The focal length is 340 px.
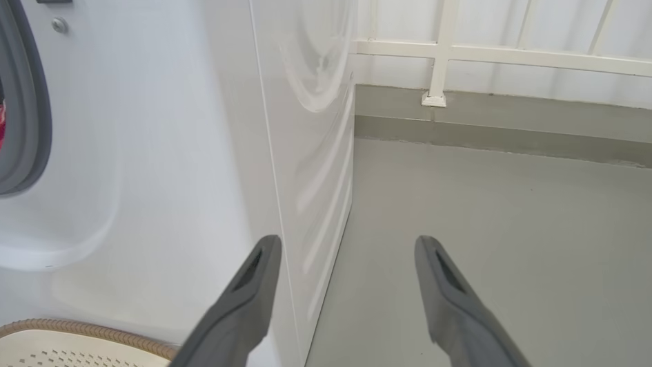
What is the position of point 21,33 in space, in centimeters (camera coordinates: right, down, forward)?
(-17.3, -8.5, 18.7)

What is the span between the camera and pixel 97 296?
0.32 metres

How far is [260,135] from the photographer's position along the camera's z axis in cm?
21.4

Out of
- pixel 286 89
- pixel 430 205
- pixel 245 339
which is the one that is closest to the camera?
pixel 245 339

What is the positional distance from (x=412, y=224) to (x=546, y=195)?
13.32 inches

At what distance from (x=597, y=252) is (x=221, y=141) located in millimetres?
713

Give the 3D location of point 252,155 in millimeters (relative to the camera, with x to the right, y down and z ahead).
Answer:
(-45, -17, 206)

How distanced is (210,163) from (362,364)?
0.38 m

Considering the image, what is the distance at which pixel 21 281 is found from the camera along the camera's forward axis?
13.17 inches

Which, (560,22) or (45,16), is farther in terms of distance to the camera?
(560,22)

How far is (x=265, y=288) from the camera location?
0.269 feet

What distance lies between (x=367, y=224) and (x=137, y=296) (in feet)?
1.47

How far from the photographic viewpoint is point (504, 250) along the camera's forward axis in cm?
61.3

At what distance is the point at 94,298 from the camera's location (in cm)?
31.9

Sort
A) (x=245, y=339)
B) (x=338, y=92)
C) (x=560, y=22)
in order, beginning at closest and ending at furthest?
1. (x=245, y=339)
2. (x=338, y=92)
3. (x=560, y=22)

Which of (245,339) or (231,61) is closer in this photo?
(245,339)

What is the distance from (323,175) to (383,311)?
24.8 centimetres

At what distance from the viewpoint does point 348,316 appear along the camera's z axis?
0.51 m

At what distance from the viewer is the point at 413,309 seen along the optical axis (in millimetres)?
511

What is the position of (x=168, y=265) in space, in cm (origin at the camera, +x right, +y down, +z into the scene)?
(-12.0, 6.2, 25.5)

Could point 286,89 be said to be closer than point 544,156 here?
Yes

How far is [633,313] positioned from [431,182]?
1.406 ft

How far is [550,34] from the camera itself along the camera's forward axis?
0.89m
